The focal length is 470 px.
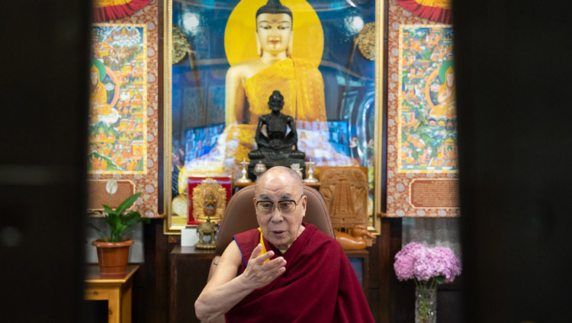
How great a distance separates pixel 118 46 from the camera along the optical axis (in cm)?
421

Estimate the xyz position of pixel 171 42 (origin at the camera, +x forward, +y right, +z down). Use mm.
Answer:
(4246, -1027, -1075)

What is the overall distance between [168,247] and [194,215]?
411mm

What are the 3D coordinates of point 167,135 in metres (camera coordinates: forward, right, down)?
(4.26, -1.07, -0.24)

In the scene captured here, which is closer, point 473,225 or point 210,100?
point 473,225

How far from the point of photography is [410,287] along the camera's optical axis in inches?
173

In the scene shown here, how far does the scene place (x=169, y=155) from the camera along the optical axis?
427 cm

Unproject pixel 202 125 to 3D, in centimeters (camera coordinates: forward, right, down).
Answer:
(431, -76, -33)

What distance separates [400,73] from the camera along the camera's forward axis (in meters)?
4.34

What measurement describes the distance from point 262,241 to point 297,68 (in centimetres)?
234

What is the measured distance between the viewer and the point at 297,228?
7.93 ft

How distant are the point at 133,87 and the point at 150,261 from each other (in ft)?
5.18

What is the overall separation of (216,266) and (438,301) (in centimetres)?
271

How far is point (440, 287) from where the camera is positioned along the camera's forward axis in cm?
440

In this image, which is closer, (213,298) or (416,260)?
(213,298)

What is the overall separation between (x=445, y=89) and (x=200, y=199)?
8.08 ft

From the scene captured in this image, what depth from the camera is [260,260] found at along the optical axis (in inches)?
78.1

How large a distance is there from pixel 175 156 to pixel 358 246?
1.81 m

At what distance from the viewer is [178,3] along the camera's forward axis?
4.27m

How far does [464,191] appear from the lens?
0.20 m

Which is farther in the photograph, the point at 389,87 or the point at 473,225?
the point at 389,87

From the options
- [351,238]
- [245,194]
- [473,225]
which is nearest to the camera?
[473,225]

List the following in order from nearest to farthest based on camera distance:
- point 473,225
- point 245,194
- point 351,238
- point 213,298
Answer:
point 473,225 → point 213,298 → point 245,194 → point 351,238
